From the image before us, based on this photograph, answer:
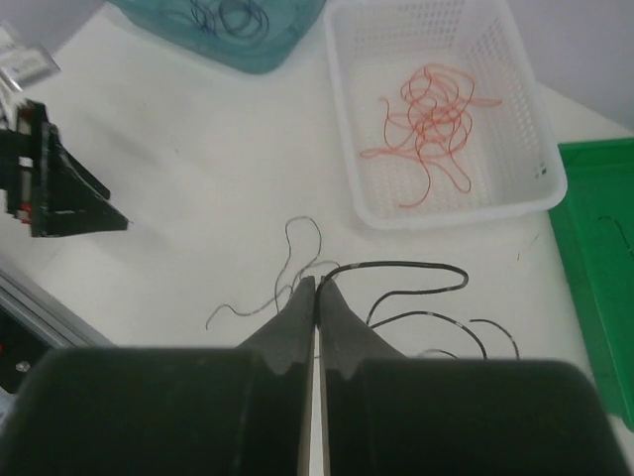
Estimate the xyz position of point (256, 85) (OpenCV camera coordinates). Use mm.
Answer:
(-107, -256, 634)

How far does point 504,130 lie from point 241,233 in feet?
1.355

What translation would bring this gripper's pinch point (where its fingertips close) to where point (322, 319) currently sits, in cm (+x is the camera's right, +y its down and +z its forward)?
(0.2, 0.2, -5.0)

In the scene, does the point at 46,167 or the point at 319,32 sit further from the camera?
the point at 319,32

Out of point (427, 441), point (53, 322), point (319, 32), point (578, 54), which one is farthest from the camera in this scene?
point (319, 32)

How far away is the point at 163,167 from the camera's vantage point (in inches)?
23.12

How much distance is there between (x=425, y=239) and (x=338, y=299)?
471 millimetres

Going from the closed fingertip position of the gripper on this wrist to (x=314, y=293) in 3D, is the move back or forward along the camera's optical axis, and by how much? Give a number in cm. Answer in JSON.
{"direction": "back", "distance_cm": 2.6}

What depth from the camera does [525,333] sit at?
53.0 centimetres

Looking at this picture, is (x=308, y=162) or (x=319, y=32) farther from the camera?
(x=319, y=32)

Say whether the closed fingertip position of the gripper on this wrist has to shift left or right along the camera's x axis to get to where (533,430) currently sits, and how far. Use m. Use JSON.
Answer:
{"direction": "right", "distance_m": 0.018}

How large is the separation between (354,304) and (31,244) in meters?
0.471

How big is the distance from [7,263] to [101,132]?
0.234 metres

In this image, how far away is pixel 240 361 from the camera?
1.30 inches

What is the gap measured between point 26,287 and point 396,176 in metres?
0.552

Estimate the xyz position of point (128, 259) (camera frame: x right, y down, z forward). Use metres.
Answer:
(-0.275, 0.025, 0.545)

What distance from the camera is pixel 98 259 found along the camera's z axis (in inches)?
21.40

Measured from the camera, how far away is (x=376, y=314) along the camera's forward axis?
0.535 meters

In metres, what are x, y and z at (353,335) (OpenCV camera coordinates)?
(0.007, 0.021, 0.088)

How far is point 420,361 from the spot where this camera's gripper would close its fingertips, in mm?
117

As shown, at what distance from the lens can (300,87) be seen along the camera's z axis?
0.635 meters

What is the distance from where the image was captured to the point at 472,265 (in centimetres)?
55.6

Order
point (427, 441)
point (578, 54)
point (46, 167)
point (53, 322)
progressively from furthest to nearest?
point (578, 54), point (53, 322), point (46, 167), point (427, 441)

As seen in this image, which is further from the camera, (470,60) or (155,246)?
(470,60)

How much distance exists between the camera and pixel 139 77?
631mm

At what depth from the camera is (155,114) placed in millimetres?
612

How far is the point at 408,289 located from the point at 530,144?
0.840ft
